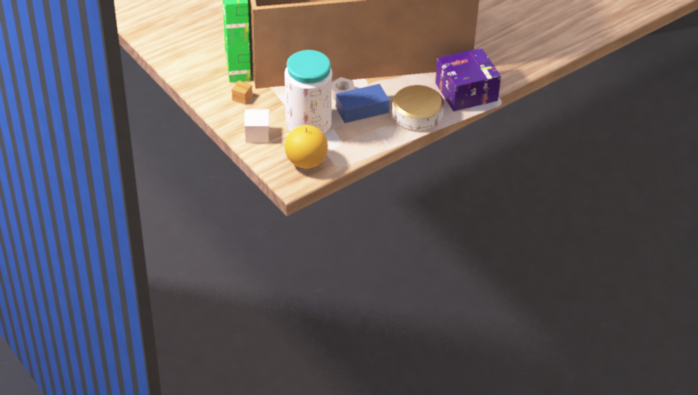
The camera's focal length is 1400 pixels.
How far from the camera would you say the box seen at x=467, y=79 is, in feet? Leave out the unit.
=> 7.7
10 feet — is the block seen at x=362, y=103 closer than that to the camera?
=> yes
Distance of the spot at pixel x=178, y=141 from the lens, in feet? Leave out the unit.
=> 11.6
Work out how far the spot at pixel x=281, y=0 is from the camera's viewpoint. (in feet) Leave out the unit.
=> 8.4
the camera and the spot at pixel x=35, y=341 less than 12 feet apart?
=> yes
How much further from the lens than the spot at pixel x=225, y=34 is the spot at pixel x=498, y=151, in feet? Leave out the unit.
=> 3.7
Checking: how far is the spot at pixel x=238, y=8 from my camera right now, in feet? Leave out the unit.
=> 7.5
